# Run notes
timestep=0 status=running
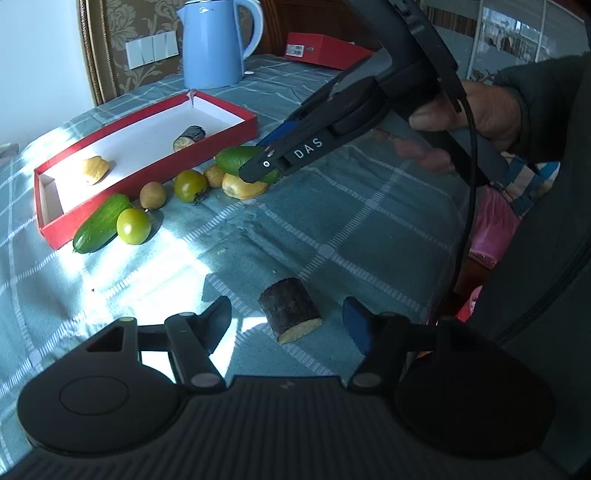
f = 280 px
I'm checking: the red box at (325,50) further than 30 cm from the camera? Yes
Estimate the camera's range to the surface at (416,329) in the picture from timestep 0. About 8.7 cm
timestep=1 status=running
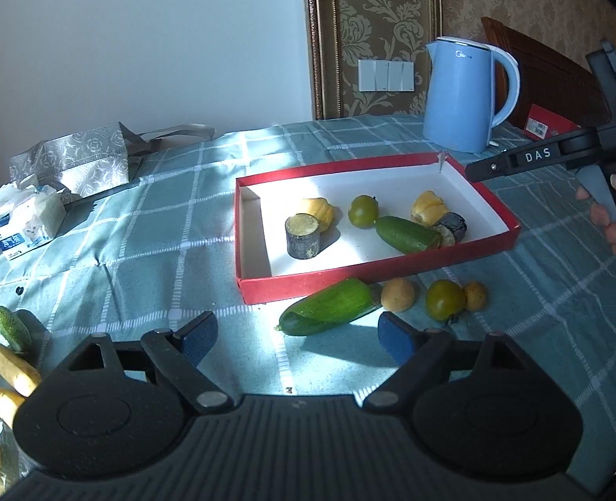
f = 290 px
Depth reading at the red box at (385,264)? About 25.0 cm
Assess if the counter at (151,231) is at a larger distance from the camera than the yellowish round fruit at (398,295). Yes
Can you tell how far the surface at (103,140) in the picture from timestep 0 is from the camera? About 35.7 cm
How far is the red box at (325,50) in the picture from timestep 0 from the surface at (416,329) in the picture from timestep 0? About 78.9 cm
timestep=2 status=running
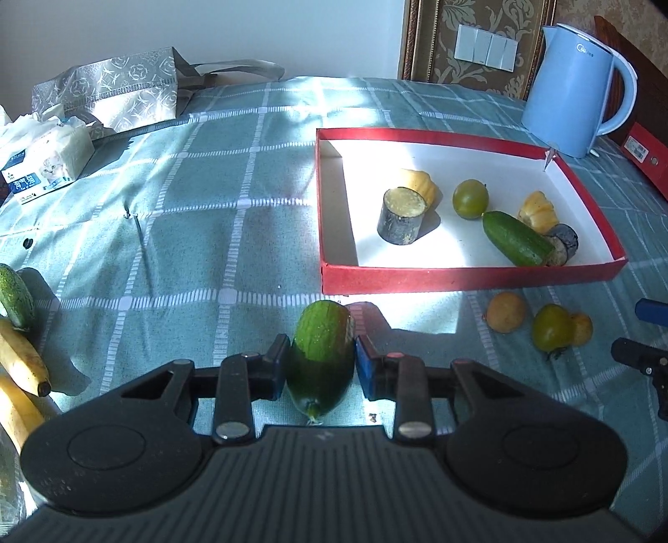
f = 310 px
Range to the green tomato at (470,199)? About 24.7 cm
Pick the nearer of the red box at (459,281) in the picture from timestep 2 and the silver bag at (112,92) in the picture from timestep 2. The red box
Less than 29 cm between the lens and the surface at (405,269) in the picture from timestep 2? Yes
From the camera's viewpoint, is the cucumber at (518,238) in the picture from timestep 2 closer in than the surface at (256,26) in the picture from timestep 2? Yes
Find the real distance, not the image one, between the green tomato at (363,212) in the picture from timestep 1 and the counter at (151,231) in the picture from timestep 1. About 27.0 cm
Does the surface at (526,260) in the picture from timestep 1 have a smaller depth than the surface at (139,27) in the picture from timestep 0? Yes
